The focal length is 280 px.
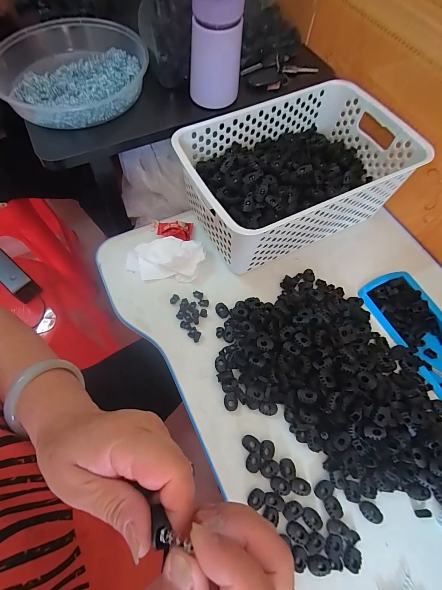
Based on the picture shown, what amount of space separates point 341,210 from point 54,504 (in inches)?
18.57

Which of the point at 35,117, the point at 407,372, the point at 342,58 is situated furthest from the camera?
the point at 342,58

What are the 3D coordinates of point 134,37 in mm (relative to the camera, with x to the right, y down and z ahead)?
(-149, -411, 504)

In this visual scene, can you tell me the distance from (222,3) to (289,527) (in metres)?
0.608

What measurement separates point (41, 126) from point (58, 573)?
55.2 cm

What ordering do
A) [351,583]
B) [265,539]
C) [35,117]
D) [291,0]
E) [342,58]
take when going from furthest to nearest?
[291,0]
[342,58]
[35,117]
[351,583]
[265,539]

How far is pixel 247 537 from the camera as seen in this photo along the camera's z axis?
0.124 meters

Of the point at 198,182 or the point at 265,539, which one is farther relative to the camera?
the point at 198,182

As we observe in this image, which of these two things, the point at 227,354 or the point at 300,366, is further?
the point at 227,354

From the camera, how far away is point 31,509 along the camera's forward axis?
7.41 inches

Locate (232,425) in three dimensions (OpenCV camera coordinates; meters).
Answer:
(0.011, 0.164, 0.328)

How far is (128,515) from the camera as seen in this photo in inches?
5.00

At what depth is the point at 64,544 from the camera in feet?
0.631

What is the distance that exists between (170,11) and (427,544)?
79.0cm

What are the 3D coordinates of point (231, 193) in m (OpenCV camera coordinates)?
(0.009, -0.131, 0.405)

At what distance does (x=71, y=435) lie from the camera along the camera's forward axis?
15.0 centimetres

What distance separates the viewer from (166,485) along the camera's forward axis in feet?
0.430

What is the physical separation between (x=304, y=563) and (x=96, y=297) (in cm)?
95.7

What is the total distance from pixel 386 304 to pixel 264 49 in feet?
1.528

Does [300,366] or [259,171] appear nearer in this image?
[300,366]

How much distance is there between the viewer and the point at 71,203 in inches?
49.73

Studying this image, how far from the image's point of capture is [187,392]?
34.7 cm

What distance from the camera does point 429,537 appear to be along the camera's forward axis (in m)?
0.292
